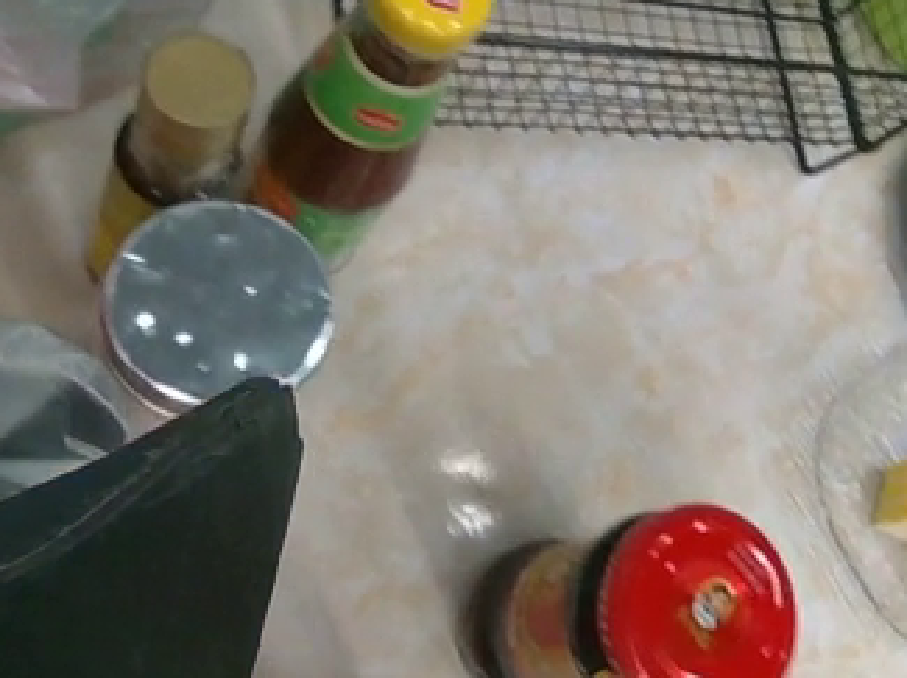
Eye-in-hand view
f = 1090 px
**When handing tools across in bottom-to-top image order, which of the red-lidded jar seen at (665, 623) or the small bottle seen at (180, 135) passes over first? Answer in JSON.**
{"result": "the red-lidded jar"}

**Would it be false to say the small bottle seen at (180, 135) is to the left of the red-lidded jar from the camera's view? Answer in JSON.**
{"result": "no"}

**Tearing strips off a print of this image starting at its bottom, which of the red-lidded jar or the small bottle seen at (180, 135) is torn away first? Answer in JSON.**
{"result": "the red-lidded jar"}

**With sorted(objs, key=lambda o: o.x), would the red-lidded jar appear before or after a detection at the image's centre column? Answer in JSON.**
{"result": "after"}

